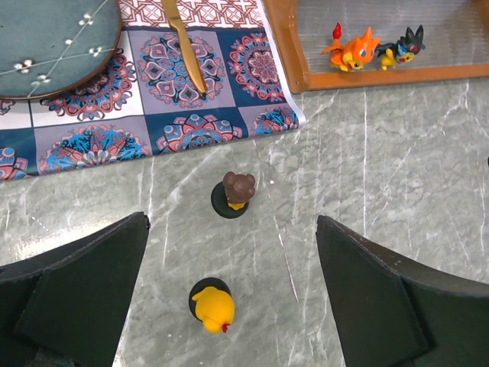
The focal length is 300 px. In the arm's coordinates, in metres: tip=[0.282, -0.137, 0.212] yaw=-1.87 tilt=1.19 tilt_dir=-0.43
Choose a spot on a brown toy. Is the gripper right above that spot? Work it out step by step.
Brown toy: at (231, 195)
Going straight down, the gripper lands at: (185, 250)
Offset right in the picture: about 0.040 m
Offset up in the picture: about 0.055 m
Picture right, in the arm's axes = (cos(yaw), sin(yaw)) = (cos(-1.87), sin(-1.87)) = (-0.295, -0.956)
Picture up, in the arm's axes = (-sin(yaw), cos(yaw)) = (0.956, -0.295)
Move = offset right * picture right + offset up * picture up = 0.040 * (-0.295, -0.956) + 0.055 * (0.956, -0.295) = (0.041, -0.054) m
New position = tip + move = (0.282, -0.137) + (0.041, -0.054) = (0.323, -0.191) m
Length of the move = sqrt(0.041^2 + (-0.054)^2) = 0.068 m
Lined up (within 0.02 m)? 0.068 >= 0.02, so no
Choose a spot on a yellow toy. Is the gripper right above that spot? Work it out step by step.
Yellow toy: at (211, 303)
Going straight down, the gripper lands at: (185, 250)
Offset right in the picture: about 0.020 m
Offset up in the picture: about -0.051 m
Picture right, in the arm's axes = (cos(yaw), sin(yaw)) = (cos(-1.87), sin(-1.87)) = (-0.295, -0.956)
Picture up, in the arm's axes = (-sin(yaw), cos(yaw)) = (0.956, -0.295)
Move = offset right * picture right + offset up * picture up = 0.020 * (-0.295, -0.956) + (-0.051) * (0.956, -0.295) = (-0.055, -0.004) m
New position = tip + move = (0.282, -0.137) + (-0.055, -0.004) = (0.227, -0.141) m
Length of the move = sqrt((-0.055)^2 + (-0.004)^2) = 0.055 m
Lined up (within 0.02 m)? 0.055 >= 0.02, so no
